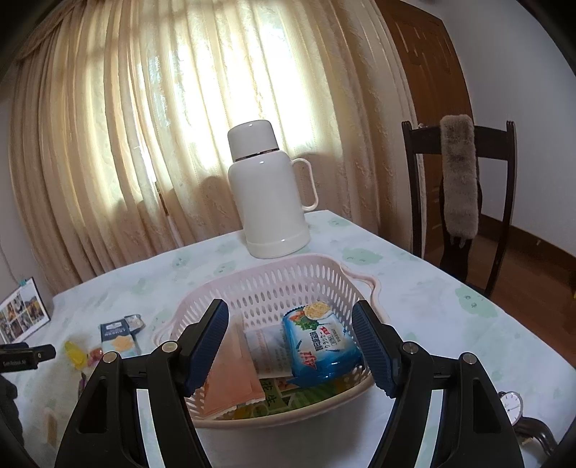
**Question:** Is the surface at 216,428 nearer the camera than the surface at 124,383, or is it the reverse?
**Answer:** It looks like the surface at 124,383 is nearer.

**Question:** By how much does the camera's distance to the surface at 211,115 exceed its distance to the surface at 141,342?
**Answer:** 0.510 meters more distance.

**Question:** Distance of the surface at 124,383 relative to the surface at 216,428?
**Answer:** Roughly 0.051 meters.

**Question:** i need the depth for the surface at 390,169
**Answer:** The camera is 0.999 meters from the surface at 390,169.

